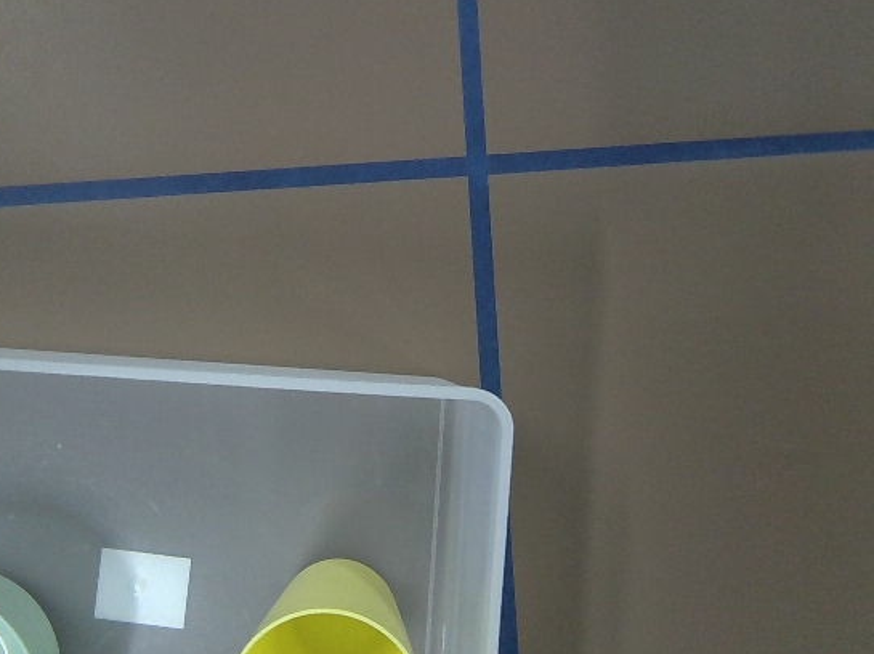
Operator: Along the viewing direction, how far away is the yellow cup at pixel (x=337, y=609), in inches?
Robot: about 11.2 in
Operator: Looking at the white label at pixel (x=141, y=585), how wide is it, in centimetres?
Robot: about 4.4 cm
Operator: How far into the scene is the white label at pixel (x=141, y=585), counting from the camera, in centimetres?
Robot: about 36.8 cm
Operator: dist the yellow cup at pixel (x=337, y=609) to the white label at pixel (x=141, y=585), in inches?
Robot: about 5.2 in
